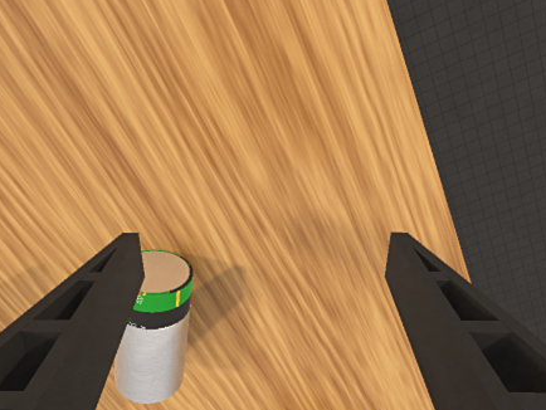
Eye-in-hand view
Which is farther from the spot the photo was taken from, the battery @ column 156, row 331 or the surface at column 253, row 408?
surface at column 253, row 408
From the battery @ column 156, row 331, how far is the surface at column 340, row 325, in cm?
7.4
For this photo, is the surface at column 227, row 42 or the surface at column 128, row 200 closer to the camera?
surface at column 227, row 42
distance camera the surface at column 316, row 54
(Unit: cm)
13.0
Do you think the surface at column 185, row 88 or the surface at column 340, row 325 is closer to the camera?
surface at column 185, row 88
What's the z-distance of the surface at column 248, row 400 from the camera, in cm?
19.6
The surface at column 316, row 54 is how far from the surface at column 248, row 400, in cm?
14.9
